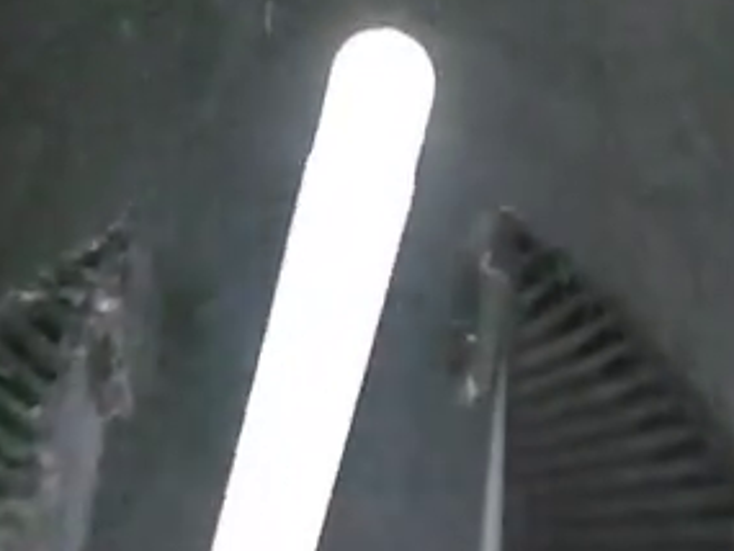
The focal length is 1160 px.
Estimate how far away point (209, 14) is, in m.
0.13
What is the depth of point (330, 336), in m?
0.14
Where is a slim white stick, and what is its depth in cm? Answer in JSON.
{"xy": [325, 330], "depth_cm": 14.1}
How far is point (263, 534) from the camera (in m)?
0.15
